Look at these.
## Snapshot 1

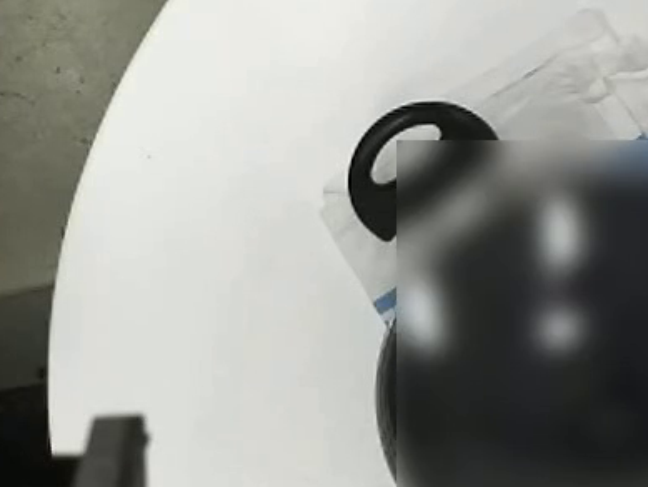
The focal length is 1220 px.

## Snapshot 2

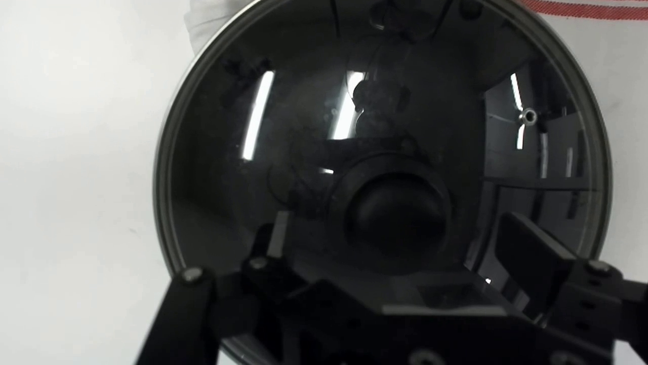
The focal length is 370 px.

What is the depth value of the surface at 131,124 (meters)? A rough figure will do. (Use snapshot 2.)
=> Approx. 0.33 metres.
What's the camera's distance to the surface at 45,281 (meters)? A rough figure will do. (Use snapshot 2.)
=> Approx. 0.36 metres.
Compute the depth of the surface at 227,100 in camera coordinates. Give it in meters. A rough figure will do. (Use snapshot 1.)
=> Approx. 0.79 metres.
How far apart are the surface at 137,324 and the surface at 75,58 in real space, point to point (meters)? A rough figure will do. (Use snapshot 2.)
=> Approx. 0.25 metres.
